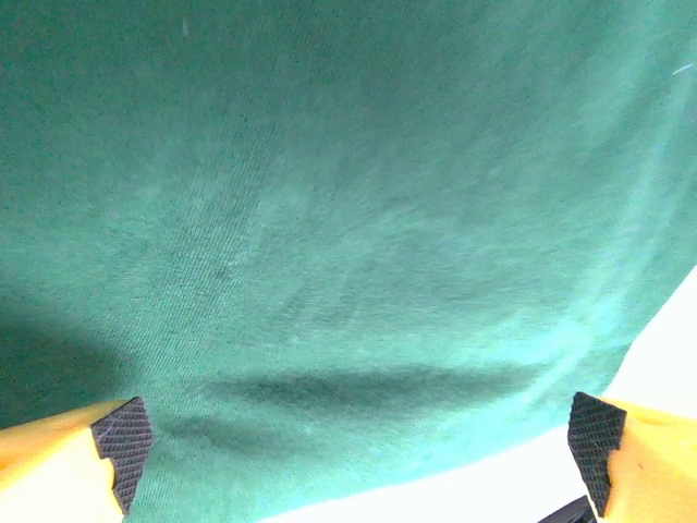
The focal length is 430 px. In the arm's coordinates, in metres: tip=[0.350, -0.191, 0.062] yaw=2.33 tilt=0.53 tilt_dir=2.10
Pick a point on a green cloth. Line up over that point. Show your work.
Green cloth: pixel (354, 233)
Spot straight below the gripper: (291, 325)
Gap right in the image ~ 0.021 m
Gap up in the image ~ 0.024 m
Image right, in the arm's axes = (cos(yaw), sin(yaw)) = (cos(2.33), sin(2.33)) = (-0.688, 0.725)
Image up, in the arm's axes = (-sin(yaw), cos(yaw)) = (-0.725, -0.688)
Move = gap right * image right + gap up * image up = 0.021 * (-0.688, 0.725) + 0.024 * (-0.725, -0.688) = (-0.032, -0.001) m
Target = tip + move = (0.350, -0.191) + (-0.032, -0.001) = (0.318, -0.192) m
Distance to move = sqrt((-0.032)**2 + (-0.001)**2) = 0.032 m
Already lined up (within 0.02 m)? 0.032 >= 0.02, so no
